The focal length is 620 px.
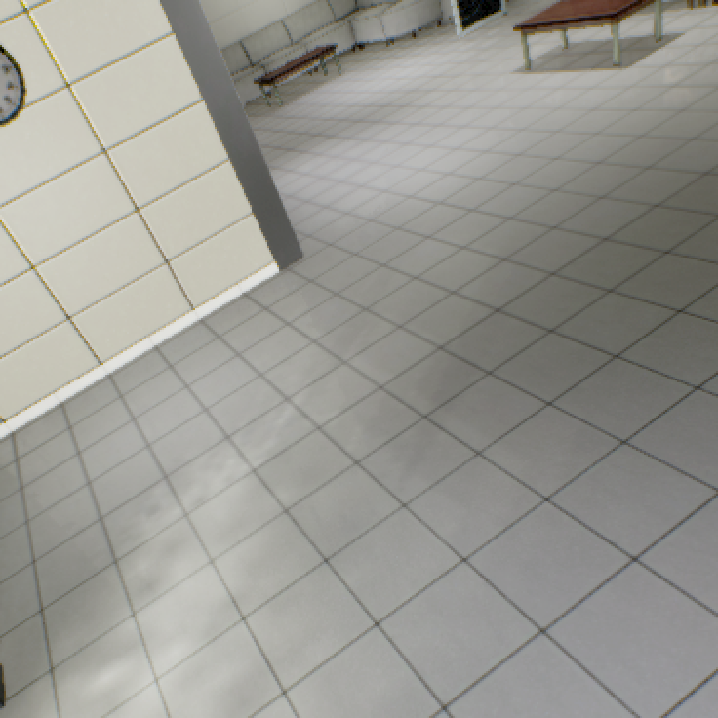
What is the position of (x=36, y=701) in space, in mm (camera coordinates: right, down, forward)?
(-1652, 1746, 2872)

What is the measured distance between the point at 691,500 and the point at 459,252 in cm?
310

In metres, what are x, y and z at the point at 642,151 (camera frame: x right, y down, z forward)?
(2.38, -1.69, 5.77)

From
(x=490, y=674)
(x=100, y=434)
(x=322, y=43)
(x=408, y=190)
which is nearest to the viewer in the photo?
(x=490, y=674)

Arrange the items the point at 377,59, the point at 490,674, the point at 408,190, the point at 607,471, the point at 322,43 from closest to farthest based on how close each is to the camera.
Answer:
the point at 490,674
the point at 607,471
the point at 408,190
the point at 377,59
the point at 322,43

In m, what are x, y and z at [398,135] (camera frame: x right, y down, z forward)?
(0.49, -2.81, 8.72)

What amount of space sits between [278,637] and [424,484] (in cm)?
110

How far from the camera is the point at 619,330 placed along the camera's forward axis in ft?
12.6

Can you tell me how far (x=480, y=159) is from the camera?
6.97 metres

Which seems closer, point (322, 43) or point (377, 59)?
point (377, 59)

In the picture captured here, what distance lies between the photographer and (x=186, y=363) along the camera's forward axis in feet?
17.8

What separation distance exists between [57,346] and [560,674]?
4940 millimetres

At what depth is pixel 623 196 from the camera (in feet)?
17.1

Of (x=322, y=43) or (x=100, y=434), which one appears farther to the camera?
(x=322, y=43)

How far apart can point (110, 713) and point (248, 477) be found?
61.1 inches

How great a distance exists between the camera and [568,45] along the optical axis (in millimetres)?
9266

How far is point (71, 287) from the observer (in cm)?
544

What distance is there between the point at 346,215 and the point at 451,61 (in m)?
5.38

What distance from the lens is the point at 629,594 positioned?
2.43 metres

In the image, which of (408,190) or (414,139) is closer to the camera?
(408,190)

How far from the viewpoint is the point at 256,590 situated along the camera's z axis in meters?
3.04

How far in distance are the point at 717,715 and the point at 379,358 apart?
294 cm

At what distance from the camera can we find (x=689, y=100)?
631 cm
